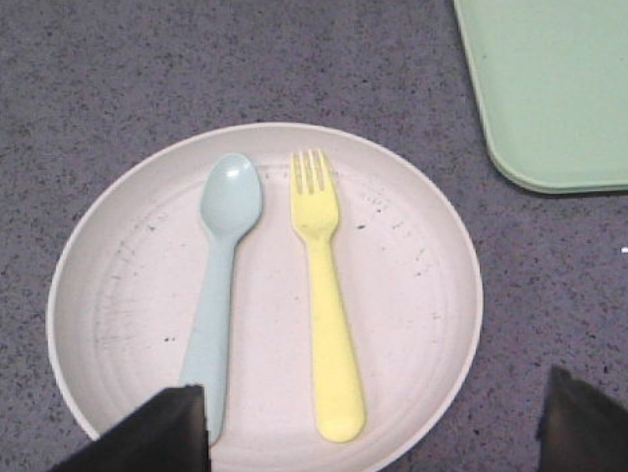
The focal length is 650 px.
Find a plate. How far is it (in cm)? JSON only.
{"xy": [126, 282], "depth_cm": 33.2}
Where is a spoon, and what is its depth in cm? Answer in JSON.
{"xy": [230, 207], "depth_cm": 35.1}
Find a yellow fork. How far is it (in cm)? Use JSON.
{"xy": [340, 408], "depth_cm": 29.4}
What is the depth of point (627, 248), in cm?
35.7
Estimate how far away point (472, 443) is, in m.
0.300
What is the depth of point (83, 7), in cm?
43.9
